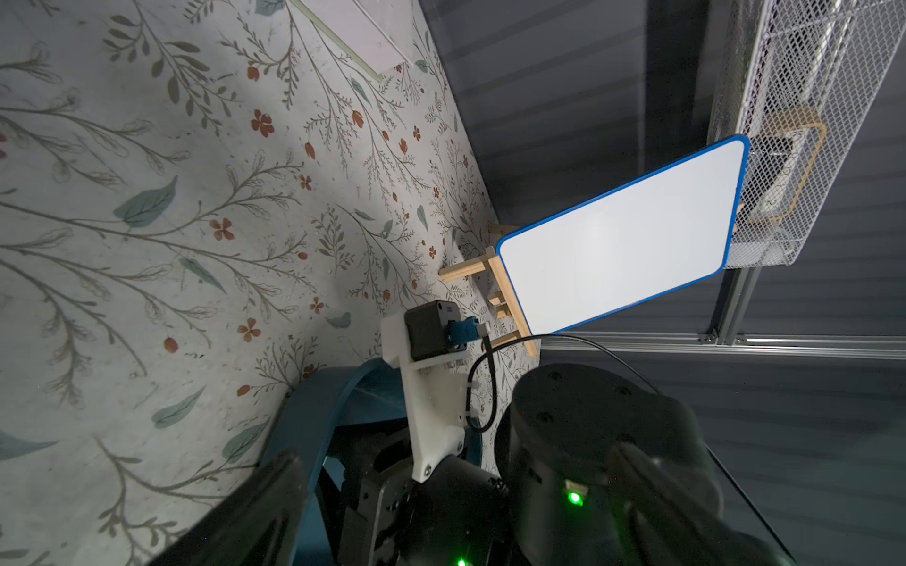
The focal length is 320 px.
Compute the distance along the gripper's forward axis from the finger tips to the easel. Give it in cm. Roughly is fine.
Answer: 30
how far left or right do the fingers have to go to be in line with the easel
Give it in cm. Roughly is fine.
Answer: 5 to the right
